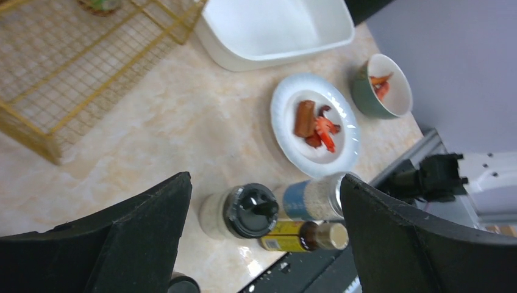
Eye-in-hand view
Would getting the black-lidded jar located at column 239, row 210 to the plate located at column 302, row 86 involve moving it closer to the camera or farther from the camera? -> farther
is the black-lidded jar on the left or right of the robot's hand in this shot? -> left
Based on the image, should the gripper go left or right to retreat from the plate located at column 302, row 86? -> left
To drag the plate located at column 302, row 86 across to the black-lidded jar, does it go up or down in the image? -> down
